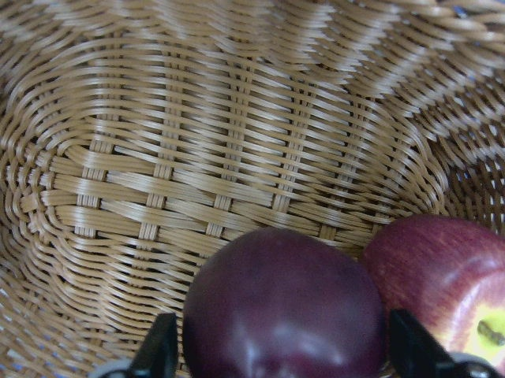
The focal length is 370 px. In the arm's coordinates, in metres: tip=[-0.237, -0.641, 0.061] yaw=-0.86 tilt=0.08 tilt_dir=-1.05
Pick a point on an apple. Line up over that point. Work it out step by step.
Apple: at (279, 305)
Going straight down, the gripper lands at: (268, 278)
Error right in the picture ≈ -0.005 m (measured in the arm's xy plane; from this camera angle, the point appears right of the landing spot)
Error up in the picture ≈ 0.023 m (measured in the arm's xy plane; from this camera angle, the point appears below the landing spot)
Picture right, in the arm's axes = (cos(yaw), sin(yaw)) = (cos(-0.86), sin(-0.86)) = (0.652, -0.758)
Picture up, in the arm's axes = (-sin(yaw), cos(yaw)) = (0.758, 0.652)
Move = error right × picture right + error up × picture up = -0.005 × (0.652, -0.758) + 0.023 × (0.758, 0.652) = (0.014, 0.019) m
New position = tip + move = (-0.237, -0.641) + (0.014, 0.019) = (-0.223, -0.622) m
Distance to move = √(0.014² + 0.019²) = 0.024 m
Lined up before moving (within 0.02 m)? 0.024 ≥ 0.02, so no
